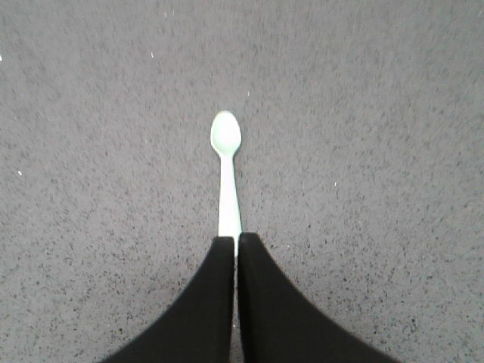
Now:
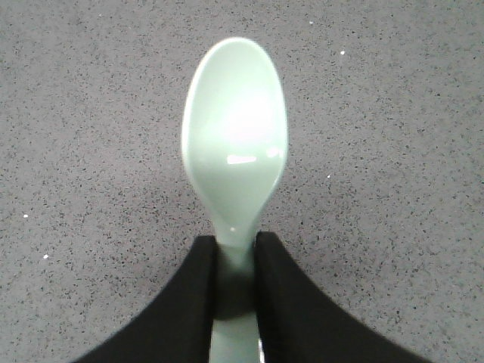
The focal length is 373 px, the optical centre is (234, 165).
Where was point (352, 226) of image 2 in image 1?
[360, 232]
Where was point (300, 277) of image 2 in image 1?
on the gripper
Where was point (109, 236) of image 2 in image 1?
[112, 235]
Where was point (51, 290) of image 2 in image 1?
[47, 286]
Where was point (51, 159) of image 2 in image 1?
[63, 161]
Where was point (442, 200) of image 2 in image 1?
[451, 209]
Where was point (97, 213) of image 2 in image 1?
[103, 213]
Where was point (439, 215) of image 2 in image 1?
[449, 224]
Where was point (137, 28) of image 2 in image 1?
[155, 51]
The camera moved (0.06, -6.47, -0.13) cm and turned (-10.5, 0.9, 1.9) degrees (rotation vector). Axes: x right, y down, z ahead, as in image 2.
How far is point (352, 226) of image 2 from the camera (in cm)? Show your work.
In image 1: (360, 232)
Lens distortion: small
With the camera's turn undone = (360, 232) rotated by (10.5, -0.9, -1.9) degrees = (353, 159)
Disparity in y = 159 − 226 = -67 px
Pixels from centre = 159 − 165 = -6 px
Depth = (focal length × move down − pixels from centre × move ahead) / disparity = (373 × (-6.47) − (-6) × (-0.13)) / (-67) = (-2413.31 − 0.78) / (-67) = -2414.09 / (-67) = 36.0 cm
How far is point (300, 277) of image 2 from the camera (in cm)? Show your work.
In image 1: it moves with the camera, so can't triangulate
Depth by eye ≈ 9.0 cm
